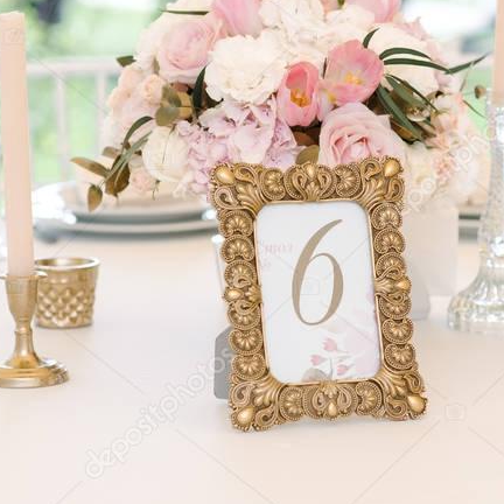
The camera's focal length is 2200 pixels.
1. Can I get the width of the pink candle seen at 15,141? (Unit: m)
Around 0.018 meters across.
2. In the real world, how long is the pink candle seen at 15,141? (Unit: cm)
Roughly 20.3 centimeters.
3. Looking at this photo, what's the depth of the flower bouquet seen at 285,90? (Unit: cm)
168.7 centimeters, roughly.
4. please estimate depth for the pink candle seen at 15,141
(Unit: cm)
169.8 centimeters, roughly.
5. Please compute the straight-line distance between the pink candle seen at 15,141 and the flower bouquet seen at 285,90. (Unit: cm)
21.2 centimeters
